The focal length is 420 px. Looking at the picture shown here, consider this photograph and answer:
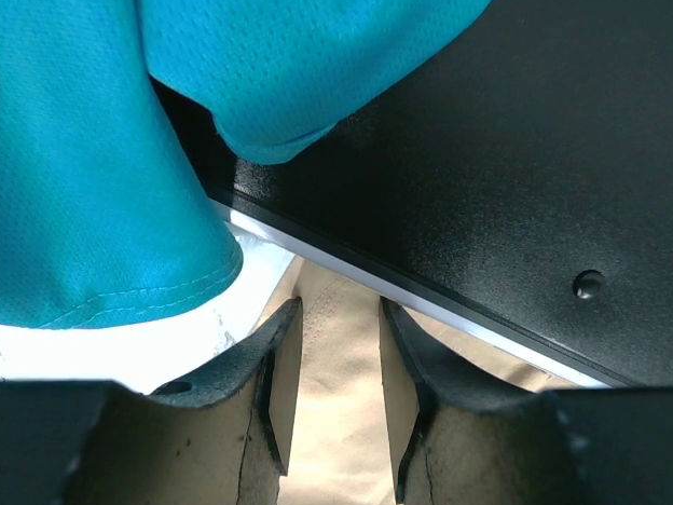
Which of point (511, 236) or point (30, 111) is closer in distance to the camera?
point (30, 111)

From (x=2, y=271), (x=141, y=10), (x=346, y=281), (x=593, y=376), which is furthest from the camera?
(x=346, y=281)

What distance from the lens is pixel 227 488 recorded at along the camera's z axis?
63mm

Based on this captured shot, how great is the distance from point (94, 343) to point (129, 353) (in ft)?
0.05

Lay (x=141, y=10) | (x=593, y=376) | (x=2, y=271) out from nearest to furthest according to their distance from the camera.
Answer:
(x=141, y=10)
(x=2, y=271)
(x=593, y=376)

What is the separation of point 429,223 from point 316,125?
0.129 feet

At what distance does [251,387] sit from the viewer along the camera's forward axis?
0.245ft

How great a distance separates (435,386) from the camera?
75 mm

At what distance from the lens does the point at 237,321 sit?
16.0 centimetres

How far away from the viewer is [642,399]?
33 mm

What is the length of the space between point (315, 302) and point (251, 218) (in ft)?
0.20

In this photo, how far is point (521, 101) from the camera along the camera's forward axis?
9.2cm

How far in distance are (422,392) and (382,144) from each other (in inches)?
2.13

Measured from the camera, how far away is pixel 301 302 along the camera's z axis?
145 millimetres

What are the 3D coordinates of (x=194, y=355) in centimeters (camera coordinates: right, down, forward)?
(-5.7, 4.1, 16.9)

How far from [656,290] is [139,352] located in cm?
17.7

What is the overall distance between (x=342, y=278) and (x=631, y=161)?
9.0 cm

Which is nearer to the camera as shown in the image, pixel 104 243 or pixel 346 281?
pixel 104 243

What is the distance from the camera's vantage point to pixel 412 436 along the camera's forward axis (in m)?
0.08

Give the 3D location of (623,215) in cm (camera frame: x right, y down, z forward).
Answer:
(7.0, -0.9, 10.1)

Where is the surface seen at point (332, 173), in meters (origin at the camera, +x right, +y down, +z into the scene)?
(-0.001, -0.018, 0.099)

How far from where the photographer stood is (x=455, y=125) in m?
0.09

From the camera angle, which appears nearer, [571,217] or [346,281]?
[571,217]
